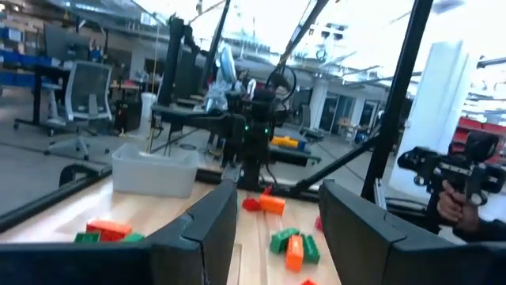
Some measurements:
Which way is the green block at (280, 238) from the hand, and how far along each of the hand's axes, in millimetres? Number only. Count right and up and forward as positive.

(34, -263, 283)

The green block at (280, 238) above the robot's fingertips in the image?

no

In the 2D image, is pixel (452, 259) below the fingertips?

yes

